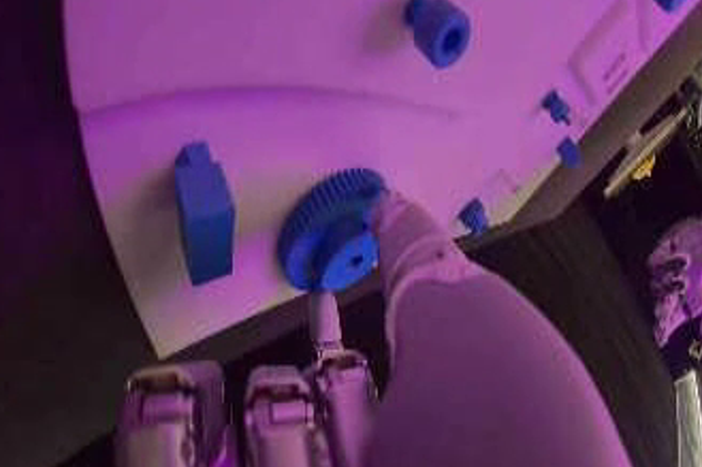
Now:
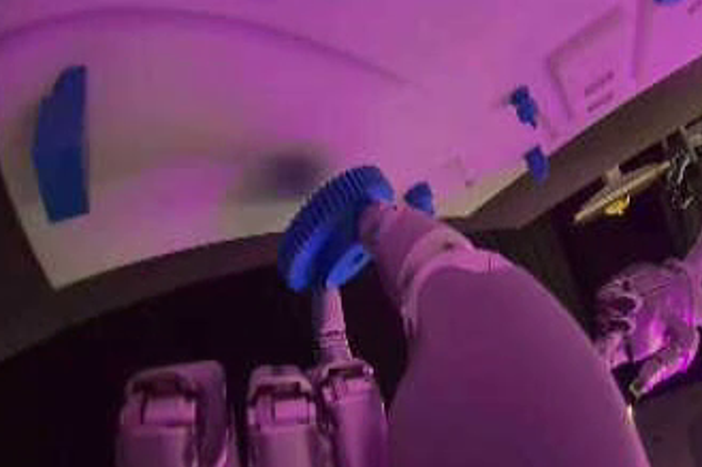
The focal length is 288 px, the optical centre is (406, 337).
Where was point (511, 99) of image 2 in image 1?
[543, 105]
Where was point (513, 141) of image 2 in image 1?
[548, 141]
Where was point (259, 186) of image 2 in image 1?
hidden
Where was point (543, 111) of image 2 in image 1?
[571, 107]
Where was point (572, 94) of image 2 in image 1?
[593, 84]
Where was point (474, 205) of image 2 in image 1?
[516, 208]
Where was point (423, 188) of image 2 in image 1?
[476, 204]
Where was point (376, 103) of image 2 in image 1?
[440, 139]
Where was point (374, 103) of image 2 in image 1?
[438, 140]
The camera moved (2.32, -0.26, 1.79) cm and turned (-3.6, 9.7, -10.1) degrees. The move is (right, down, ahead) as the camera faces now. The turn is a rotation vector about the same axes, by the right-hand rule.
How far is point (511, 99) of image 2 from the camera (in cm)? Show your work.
In image 1: (543, 105)
Lens distortion: too large to triangulate
Depth by eye ≈ 15.0 cm
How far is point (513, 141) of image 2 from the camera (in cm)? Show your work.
In image 1: (548, 141)
Lens distortion: too large to triangulate
Depth by eye ≈ 21.1 cm
